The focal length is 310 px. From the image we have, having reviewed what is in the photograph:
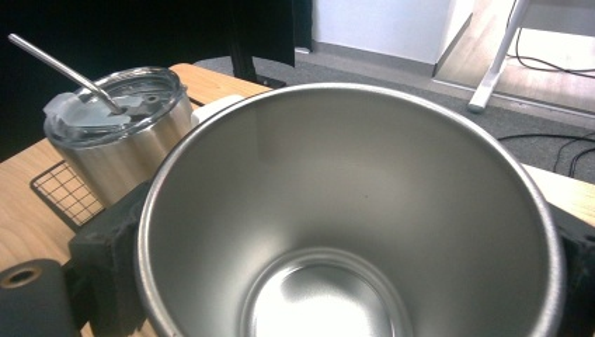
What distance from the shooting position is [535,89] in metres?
1.499

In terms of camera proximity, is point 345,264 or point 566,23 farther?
point 566,23

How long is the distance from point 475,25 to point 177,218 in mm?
2485

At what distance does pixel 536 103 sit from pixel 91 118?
1779 mm

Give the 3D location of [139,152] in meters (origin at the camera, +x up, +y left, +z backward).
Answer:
(0.010, 0.097, -0.187)

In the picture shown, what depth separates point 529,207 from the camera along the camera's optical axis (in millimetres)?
66

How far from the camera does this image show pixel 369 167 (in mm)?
101

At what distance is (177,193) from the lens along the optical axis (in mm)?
76

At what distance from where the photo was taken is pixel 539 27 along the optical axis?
139.1 cm

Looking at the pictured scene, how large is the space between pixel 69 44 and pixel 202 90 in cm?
75.8

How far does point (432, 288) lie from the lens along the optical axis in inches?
3.65

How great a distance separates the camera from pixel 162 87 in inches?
8.04

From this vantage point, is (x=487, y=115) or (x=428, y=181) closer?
(x=428, y=181)

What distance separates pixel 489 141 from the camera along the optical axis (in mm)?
76

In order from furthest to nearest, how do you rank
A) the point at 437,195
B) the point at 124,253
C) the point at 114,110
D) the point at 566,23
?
the point at 566,23 > the point at 114,110 > the point at 437,195 > the point at 124,253

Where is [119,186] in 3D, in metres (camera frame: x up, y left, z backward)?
(-0.011, 0.112, -0.192)

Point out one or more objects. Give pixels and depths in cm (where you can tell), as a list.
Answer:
- clear lid (115, 98)
- metal straw (59, 66): 18.7 cm
- steel cup (351, 211): 11.1 cm

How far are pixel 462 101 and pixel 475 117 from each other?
105mm
